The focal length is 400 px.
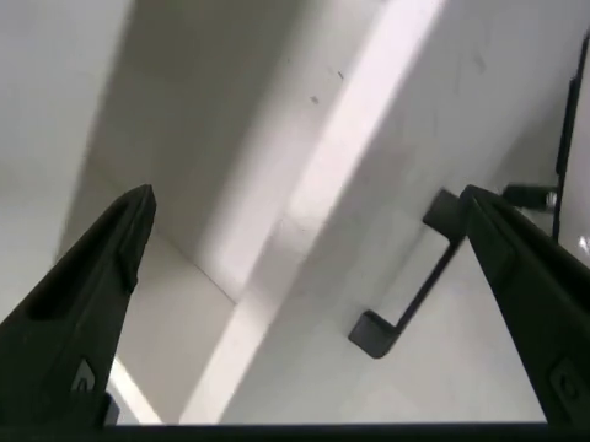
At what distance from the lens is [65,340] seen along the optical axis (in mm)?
74

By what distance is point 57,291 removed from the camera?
0.086 meters

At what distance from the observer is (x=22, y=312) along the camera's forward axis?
0.257 ft

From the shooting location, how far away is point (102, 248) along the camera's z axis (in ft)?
0.322

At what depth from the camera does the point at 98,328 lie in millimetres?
86

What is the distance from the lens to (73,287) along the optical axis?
89 mm

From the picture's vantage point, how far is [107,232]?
103 mm

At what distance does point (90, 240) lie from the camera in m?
0.097
